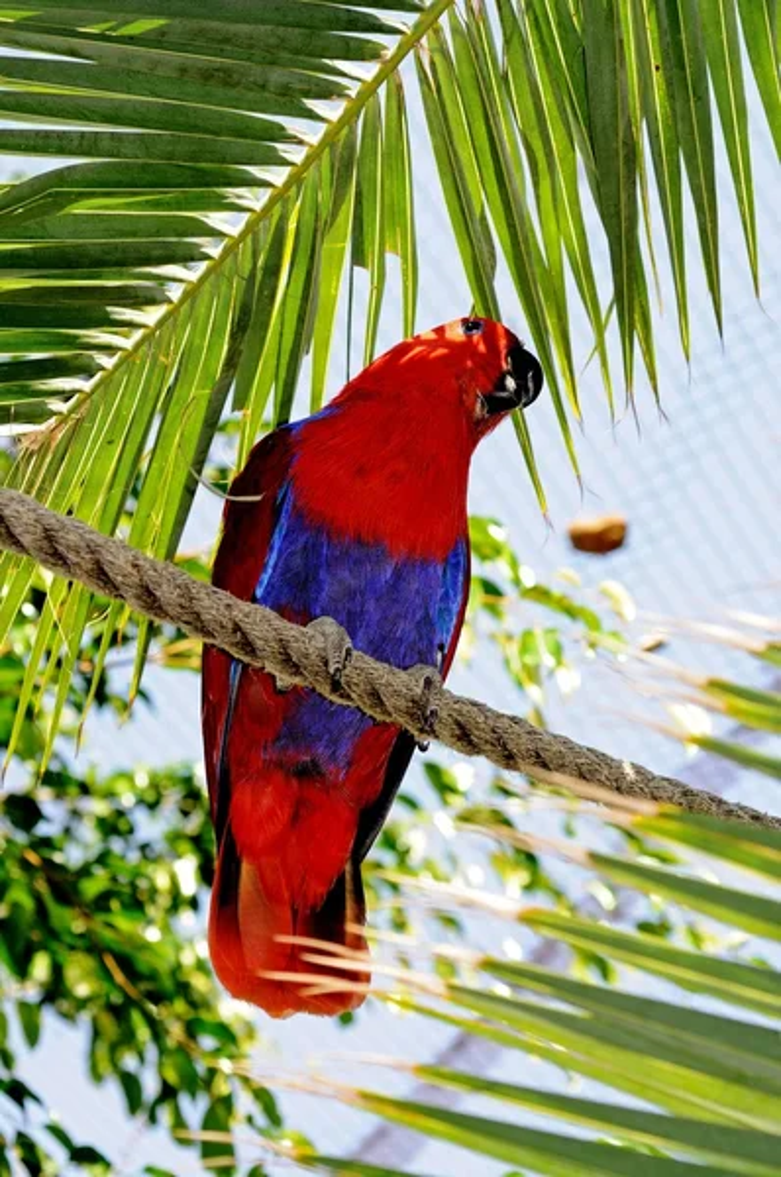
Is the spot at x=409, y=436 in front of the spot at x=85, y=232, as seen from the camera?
no
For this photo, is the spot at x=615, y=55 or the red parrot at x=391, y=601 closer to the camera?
the spot at x=615, y=55
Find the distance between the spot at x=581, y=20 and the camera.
37.8 in
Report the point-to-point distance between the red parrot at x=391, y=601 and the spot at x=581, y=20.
11.9 in
